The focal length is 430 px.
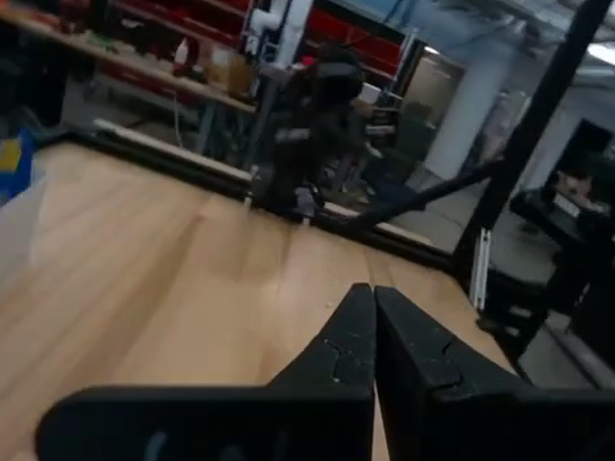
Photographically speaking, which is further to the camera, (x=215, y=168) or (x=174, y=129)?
(x=174, y=129)

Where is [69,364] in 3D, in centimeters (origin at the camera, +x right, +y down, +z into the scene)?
(-17.7, 10.1, 33.1)

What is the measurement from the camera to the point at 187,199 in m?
0.696

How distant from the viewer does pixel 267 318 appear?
474mm

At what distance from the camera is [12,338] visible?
1.103 ft

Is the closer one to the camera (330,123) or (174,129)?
(330,123)

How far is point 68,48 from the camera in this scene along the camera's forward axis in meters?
2.806

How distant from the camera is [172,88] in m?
2.691

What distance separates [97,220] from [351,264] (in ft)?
1.209

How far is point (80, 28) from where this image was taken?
286.6 centimetres

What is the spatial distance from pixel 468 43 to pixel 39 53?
3727mm

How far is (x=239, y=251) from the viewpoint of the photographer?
59.6cm

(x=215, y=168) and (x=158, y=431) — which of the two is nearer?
(x=158, y=431)

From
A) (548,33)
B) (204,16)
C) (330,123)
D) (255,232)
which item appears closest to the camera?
(330,123)

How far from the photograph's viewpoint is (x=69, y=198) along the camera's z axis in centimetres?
56.6

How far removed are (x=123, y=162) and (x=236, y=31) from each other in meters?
3.066

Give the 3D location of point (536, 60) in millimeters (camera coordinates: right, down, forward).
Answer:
(2354, -1756, 4245)

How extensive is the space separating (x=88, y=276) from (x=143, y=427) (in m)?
0.448

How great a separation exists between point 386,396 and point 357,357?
2.4 centimetres

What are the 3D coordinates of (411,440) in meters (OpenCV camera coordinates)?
(0.017, 0.035, 0.069)

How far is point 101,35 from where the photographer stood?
119.89 inches

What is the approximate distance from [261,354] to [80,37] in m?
3.012

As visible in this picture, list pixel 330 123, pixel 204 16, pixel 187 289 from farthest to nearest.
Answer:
1. pixel 204 16
2. pixel 330 123
3. pixel 187 289
